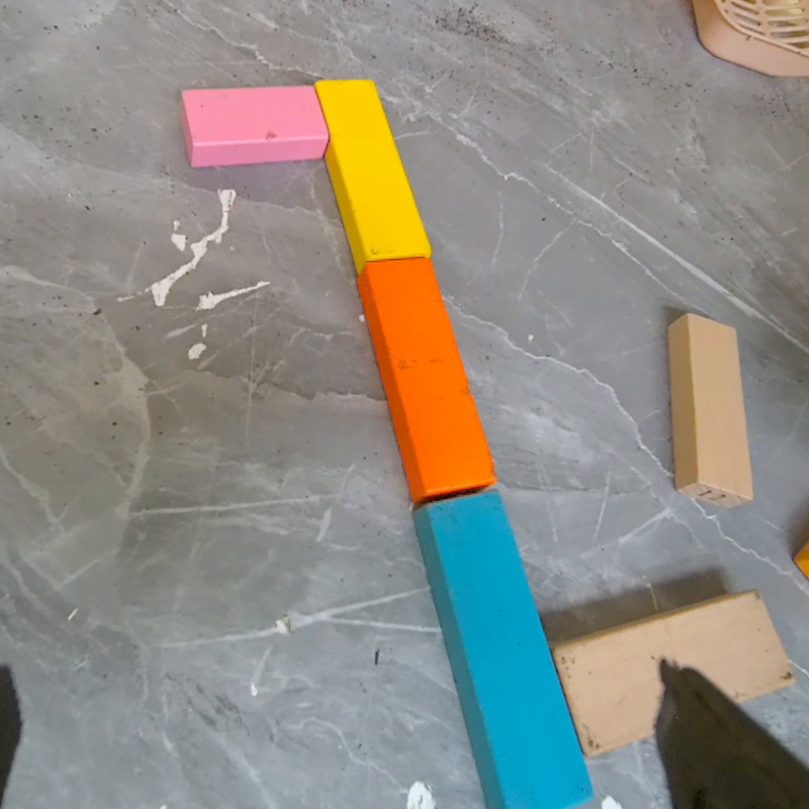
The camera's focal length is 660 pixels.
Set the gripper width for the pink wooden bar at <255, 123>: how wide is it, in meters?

Something like 0.032 m.

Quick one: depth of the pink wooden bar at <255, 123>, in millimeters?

It's roughly 281 mm from the lens.

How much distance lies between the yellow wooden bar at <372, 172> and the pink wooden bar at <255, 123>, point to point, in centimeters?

I get 5.4 cm.

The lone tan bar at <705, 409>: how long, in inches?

3.0 in or so.

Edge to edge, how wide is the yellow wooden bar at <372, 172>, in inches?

1.3 in

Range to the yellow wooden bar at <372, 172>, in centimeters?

About 28.5 cm from the camera.

